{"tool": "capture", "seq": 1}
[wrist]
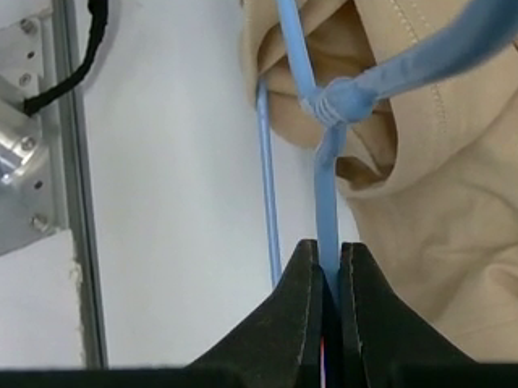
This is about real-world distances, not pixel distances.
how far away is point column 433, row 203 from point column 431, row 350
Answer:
Approximately 25.6 cm
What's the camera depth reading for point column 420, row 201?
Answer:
Approximately 33.4 cm
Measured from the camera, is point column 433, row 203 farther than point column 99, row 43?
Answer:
No
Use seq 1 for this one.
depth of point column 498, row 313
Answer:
Approximately 27.5 cm
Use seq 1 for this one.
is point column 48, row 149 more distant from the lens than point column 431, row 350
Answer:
Yes
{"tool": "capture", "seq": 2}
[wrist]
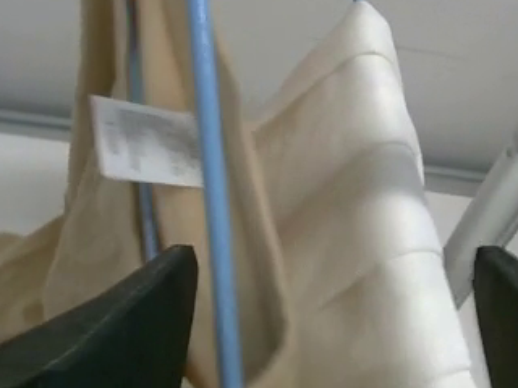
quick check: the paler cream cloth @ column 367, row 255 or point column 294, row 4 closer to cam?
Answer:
The paler cream cloth @ column 367, row 255
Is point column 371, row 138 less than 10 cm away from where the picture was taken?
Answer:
No
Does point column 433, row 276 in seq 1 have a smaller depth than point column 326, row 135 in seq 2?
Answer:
No
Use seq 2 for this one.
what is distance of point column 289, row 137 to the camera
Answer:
Approximately 26.9 cm
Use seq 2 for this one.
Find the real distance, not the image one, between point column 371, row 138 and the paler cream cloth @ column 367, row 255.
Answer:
Approximately 4.4 cm
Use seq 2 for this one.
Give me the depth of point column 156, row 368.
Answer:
Approximately 11.8 cm
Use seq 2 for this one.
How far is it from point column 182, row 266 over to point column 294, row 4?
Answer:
Approximately 52.2 cm
